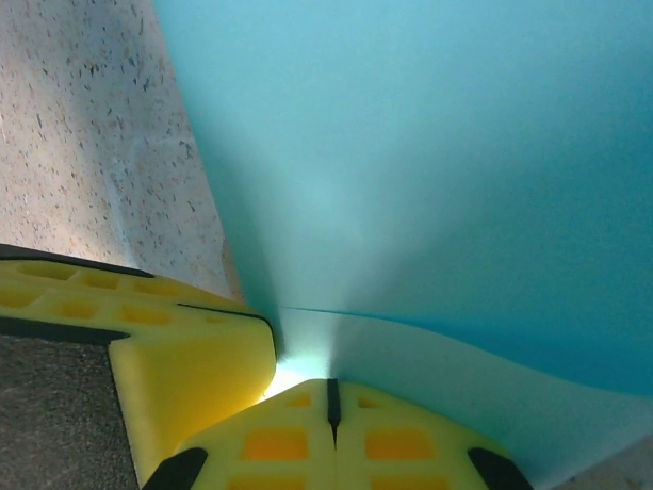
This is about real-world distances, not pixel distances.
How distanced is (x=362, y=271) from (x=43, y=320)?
0.05 m

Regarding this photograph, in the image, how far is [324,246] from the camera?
0.08 meters

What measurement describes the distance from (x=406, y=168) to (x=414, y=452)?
0.147 ft

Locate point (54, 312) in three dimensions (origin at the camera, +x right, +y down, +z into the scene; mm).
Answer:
(-48, 12, 74)

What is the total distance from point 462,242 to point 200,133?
0.07 metres

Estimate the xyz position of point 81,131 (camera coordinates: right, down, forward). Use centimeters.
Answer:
(-8.5, -3.9, 14.5)

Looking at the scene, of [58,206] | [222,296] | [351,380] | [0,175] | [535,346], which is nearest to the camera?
[535,346]

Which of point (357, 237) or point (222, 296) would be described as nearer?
point (357, 237)

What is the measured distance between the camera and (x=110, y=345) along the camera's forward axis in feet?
0.21

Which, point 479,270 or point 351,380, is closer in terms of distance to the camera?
point 479,270

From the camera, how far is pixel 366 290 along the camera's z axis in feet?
0.26

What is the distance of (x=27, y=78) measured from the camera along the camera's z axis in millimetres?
164

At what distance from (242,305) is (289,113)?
4.9cm

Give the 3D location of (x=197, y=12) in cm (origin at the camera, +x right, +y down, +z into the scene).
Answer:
(-2.7, -4.9, 8.8)

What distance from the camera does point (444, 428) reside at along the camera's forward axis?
6.8 centimetres

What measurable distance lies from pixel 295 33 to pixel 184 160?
49 mm

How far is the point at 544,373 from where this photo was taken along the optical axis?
6.1 cm

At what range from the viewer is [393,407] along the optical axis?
75mm

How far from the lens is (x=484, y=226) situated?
6.1 cm

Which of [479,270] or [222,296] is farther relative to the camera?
[222,296]

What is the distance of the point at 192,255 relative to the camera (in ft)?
0.39

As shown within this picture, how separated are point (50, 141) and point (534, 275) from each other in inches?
7.28

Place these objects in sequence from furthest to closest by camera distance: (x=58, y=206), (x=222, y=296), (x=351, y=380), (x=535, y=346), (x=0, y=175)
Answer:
(x=0, y=175) → (x=58, y=206) → (x=222, y=296) → (x=351, y=380) → (x=535, y=346)
